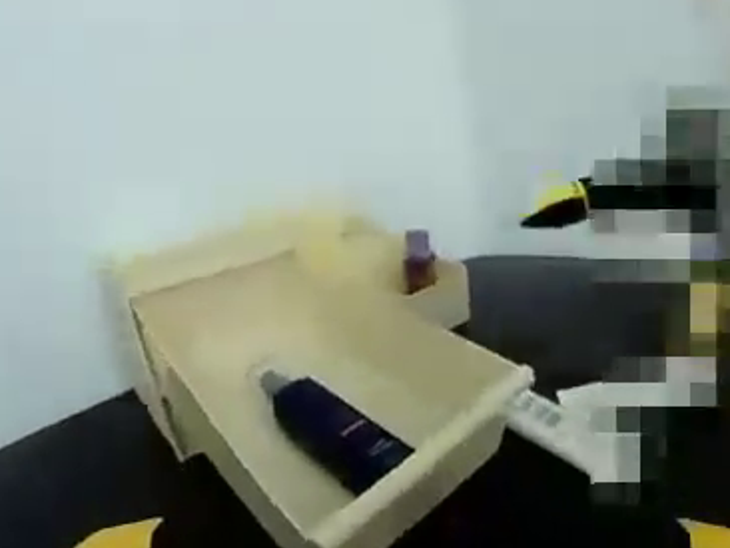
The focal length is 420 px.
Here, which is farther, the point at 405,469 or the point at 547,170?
the point at 547,170

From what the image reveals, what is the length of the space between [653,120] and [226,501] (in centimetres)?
78.5

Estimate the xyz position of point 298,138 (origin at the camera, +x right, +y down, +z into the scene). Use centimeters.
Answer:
(-9.5, -19.1, 56.6)

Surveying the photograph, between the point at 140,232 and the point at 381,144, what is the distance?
1.326 ft

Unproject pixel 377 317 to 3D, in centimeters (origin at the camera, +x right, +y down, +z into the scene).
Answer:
(0.8, 2.7, 25.6)

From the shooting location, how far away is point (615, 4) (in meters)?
0.539

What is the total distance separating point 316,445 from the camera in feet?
0.618

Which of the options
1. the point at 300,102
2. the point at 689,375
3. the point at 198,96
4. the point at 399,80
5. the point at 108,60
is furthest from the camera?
the point at 399,80

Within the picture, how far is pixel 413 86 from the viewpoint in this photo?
716mm

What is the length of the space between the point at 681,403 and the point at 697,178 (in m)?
0.154

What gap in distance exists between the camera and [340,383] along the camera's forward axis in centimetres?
25.4

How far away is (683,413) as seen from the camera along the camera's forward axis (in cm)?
21.3

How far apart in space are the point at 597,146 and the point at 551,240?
21.1cm

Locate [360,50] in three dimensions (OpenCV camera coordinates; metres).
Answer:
(-0.017, -0.370, 0.628)

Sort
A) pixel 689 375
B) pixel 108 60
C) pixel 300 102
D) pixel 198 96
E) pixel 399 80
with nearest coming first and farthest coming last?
pixel 689 375 < pixel 108 60 < pixel 198 96 < pixel 300 102 < pixel 399 80

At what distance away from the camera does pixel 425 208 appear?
2.483ft

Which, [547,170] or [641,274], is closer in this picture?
[641,274]

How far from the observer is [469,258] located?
863mm

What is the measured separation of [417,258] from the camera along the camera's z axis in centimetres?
45.0

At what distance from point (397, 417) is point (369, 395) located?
0.090 ft

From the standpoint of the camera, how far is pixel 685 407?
0.218 m

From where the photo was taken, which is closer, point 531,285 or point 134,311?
point 134,311

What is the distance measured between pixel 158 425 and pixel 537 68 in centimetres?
80.5
